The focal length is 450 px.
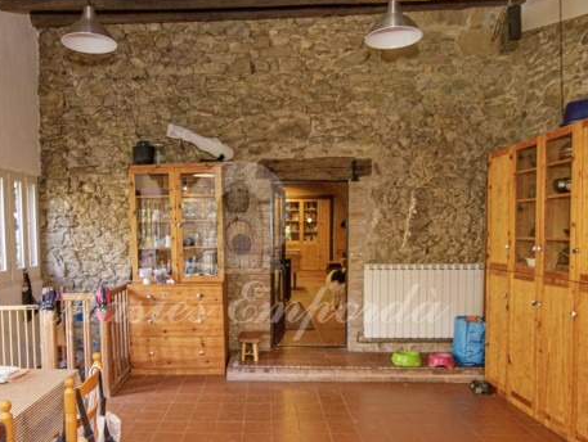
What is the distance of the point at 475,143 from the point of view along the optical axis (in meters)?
5.35

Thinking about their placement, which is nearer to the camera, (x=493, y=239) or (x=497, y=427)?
(x=497, y=427)

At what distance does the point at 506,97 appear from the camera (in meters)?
5.32

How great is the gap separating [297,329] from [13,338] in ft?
11.8

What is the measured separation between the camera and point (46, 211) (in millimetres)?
5151

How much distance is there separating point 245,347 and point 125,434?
1.80 m

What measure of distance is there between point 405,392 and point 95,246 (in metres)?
3.81

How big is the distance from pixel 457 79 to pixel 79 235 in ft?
15.5

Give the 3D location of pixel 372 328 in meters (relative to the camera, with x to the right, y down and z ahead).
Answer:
(0.88, 1.26, 5.23)

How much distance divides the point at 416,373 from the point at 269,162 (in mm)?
2781

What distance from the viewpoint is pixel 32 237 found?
4.94 m

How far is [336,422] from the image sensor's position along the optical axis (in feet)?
11.8

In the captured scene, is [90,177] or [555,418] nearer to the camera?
[555,418]

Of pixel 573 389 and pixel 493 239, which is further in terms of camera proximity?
pixel 493 239

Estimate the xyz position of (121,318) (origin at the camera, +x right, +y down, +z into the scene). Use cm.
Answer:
(-183, 103, 450)

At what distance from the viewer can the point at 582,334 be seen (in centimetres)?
334

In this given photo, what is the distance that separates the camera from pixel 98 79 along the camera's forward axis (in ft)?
16.9

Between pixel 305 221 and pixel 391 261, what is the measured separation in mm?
6688

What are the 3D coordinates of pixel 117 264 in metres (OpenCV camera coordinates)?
(-2.14, 0.53, 5.18)

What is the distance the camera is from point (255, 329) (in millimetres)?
5212

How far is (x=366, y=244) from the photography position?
5.29 metres
